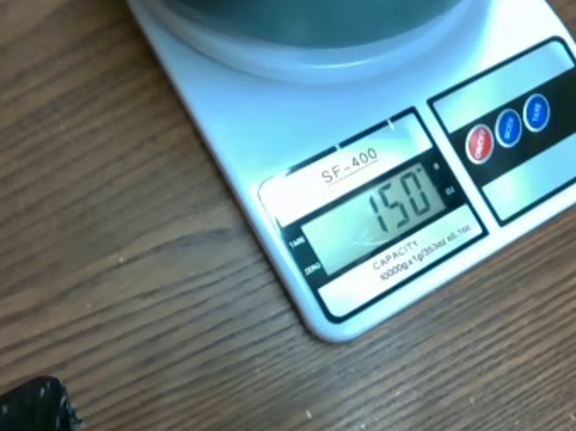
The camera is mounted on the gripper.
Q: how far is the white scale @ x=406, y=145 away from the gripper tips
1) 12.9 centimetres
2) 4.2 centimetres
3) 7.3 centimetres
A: 1
